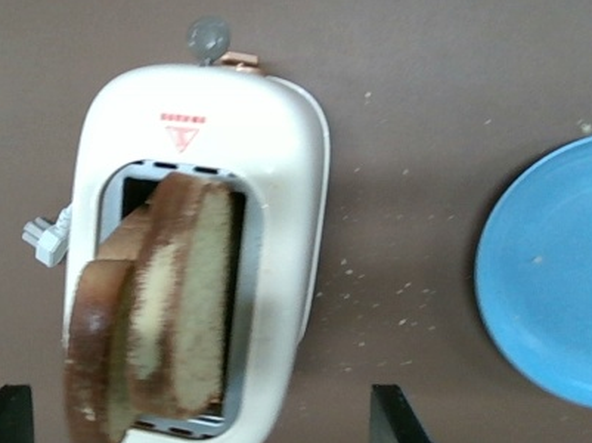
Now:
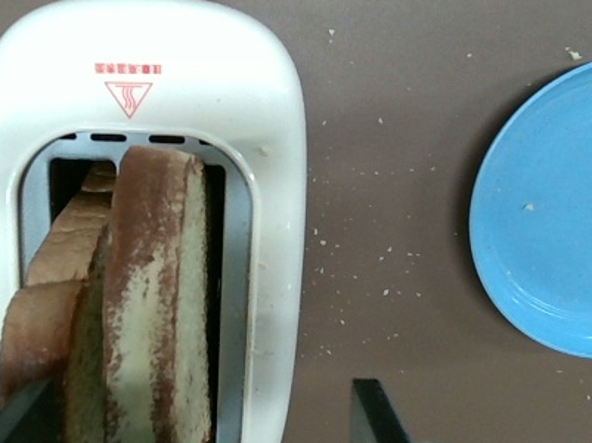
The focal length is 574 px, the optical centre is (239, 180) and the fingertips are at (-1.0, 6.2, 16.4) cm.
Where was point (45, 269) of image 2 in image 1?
[109, 250]
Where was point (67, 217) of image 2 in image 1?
[130, 219]
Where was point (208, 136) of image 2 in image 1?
[235, 170]
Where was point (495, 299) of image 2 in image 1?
[499, 341]
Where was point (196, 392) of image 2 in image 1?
[205, 354]
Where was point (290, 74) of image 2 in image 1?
[303, 130]
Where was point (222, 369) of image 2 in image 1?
[233, 350]
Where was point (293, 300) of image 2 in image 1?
[293, 301]
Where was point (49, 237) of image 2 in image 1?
[116, 230]
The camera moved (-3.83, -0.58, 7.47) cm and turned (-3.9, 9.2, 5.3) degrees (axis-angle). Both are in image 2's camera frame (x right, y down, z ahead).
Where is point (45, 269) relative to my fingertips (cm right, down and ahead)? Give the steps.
Same point in image 1: (109, 250)
Lens distortion: small
Corrected for the turn = (109, 250) rotated by (3.9, -9.2, -5.3) degrees = (15, 230)
Parallax in y = 230 − 269 = -39 px
Pixels from centre = 230 − 180 = 50 px
Depth = (focal length × move down − pixels from centre × move ahead) / parallax = (574 × (-0.58) − 50 × 7.47) / (-39) = (-332.92 − 373.5) / (-39) = -706.42 / (-39) = 18.1 cm
Right of the camera = (x − centre x) × depth / focal length = (45 − 239) × 18.1 / 574 = -6.1 cm
Down from the camera = (y − centre y) × depth / focal length = (269 − 180) × 18.1 / 574 = 2.8 cm
Offset = (right, down, depth) − fingertips = (-6.1, 2.8, 18.1) − (-1.0, 6.2, 16.4) = (-5.1, -3.4, 1.7) cm
If I closed now, would that point be between the fingertips? no
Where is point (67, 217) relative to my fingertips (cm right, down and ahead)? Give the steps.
Same point in image 1: (130, 219)
Lens distortion: small
Corrected for the turn = (130, 219) rotated by (3.9, -9.2, -5.3) degrees = (34, 195)
Parallax in x = 34 − 67 = -33 px
Pixels from centre = 34 − 239 = -205 px
Depth = (focal length × move right − pixels from centre × move ahead) / parallax = (574 × (-3.83) − (-205) × 7.47) / (-33) = (-2198.42 − (-1531.35)) / (-33) = -667.07 / (-33) = 20.2 cm
Right of the camera = (x − centre x) × depth / focal length = (67 − 239) × 20.2 / 574 = -6.1 cm
Down from the camera = (y − centre y) × depth / focal length = (217 − 180) × 20.2 / 574 = 1.3 cm
Offset = (right, down, depth) − fingertips = (-6.1, 1.3, 20.2) − (-1.0, 6.2, 16.4) = (-5.1, -4.9, 3.8) cm
If I closed now, would that point be between the fingertips? no
